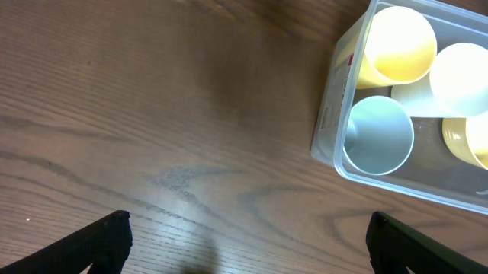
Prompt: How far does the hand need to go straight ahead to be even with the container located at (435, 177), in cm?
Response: roughly 20.9 cm

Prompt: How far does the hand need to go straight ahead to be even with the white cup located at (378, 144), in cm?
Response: roughly 17.5 cm

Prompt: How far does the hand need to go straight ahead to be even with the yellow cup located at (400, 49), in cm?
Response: roughly 21.0 cm

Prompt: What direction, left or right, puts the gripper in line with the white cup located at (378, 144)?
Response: right

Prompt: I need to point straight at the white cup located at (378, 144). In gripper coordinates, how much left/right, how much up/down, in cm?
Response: 14.9 cm to the right, then 5.7 cm down

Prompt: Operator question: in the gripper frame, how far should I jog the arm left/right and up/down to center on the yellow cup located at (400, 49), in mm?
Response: 167 mm to the right, then 41 mm up

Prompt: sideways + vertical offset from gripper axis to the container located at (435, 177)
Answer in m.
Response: 0.261 m to the right, then 0.127 m down

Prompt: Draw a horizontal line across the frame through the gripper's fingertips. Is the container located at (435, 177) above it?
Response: yes

